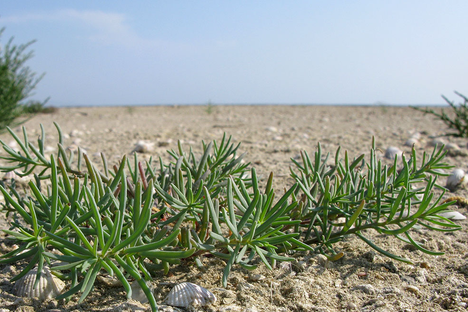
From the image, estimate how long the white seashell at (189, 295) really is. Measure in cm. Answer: around 2 centimetres
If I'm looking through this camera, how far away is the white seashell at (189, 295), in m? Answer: 0.28 metres from the camera.
